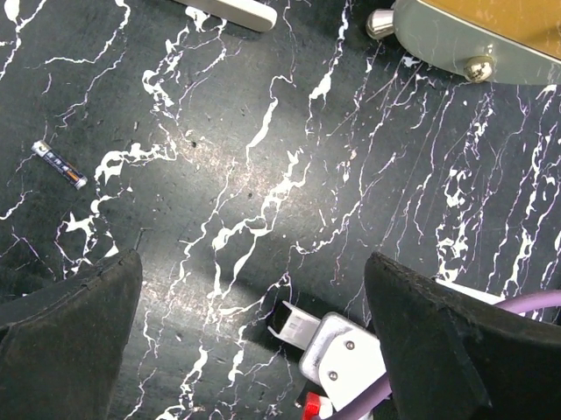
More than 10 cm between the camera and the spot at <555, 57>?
yep
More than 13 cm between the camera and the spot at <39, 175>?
yep
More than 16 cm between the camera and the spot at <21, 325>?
nope
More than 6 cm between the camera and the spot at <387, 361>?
yep
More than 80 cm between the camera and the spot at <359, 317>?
nope
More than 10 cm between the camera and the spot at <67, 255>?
yep
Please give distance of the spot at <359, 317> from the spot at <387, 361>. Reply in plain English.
The distance from the spot at <359, 317> to the spot at <387, 361> is 26.7 cm.
